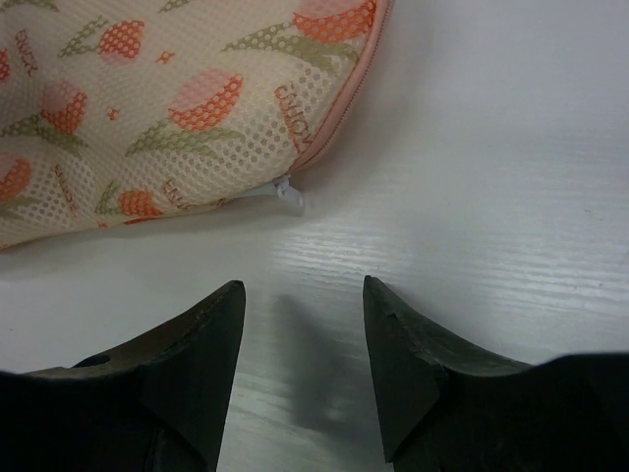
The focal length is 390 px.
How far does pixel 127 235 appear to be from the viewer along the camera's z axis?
0.642 feet

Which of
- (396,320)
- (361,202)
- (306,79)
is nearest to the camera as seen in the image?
(396,320)

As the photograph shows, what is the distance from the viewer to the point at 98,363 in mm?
72

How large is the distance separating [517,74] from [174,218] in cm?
16.1

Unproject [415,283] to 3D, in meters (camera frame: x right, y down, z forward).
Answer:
(0.037, 0.017, 0.147)

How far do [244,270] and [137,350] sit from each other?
90mm

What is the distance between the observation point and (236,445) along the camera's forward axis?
0.157 metres

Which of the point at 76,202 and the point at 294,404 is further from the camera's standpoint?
the point at 76,202

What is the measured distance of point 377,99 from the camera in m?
0.166

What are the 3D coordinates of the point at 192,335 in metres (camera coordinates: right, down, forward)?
(-0.029, 0.023, 0.091)

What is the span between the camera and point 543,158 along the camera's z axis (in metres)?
0.140

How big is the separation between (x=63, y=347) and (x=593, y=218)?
0.241 m

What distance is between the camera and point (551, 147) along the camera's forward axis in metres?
0.140

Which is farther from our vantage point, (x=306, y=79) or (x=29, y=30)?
(x=29, y=30)

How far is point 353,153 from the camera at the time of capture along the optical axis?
16.5 centimetres

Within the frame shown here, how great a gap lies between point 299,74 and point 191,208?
2.63 inches

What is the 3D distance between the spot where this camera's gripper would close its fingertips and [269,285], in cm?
2.2

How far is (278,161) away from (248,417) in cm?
10.3

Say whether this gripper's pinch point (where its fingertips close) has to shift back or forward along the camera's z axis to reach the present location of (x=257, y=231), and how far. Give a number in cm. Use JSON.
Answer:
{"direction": "forward", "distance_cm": 2.4}

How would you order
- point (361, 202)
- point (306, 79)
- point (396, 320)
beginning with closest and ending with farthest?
point (396, 320), point (306, 79), point (361, 202)

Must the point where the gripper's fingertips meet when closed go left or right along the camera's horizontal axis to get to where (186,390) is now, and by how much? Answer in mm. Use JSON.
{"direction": "left", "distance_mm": 23}

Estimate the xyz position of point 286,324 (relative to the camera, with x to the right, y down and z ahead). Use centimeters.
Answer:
(-1.2, 3.5, 16.1)

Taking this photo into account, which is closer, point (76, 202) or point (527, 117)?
point (527, 117)

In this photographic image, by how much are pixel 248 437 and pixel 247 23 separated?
0.161m

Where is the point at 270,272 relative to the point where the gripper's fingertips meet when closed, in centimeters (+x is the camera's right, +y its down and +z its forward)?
(-1.4, -0.5, 1.8)

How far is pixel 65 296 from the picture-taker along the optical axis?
0.202 meters

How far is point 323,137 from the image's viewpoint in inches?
5.59
